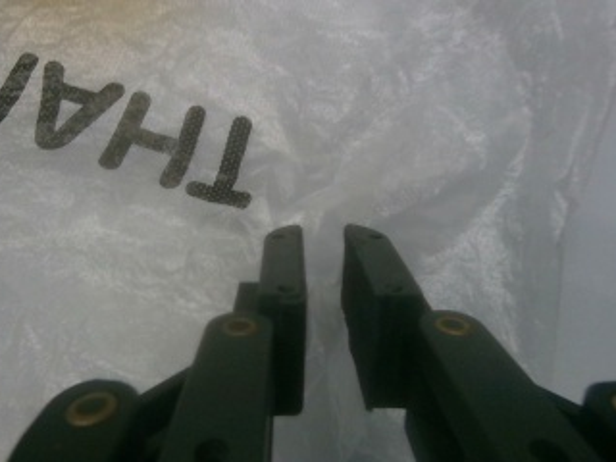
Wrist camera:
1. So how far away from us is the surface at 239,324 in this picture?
71mm
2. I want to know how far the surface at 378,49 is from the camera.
141mm
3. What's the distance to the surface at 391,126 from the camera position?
134mm
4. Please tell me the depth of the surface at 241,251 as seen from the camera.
120mm
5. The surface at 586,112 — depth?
129mm
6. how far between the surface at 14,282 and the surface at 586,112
172mm
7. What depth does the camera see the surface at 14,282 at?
110mm
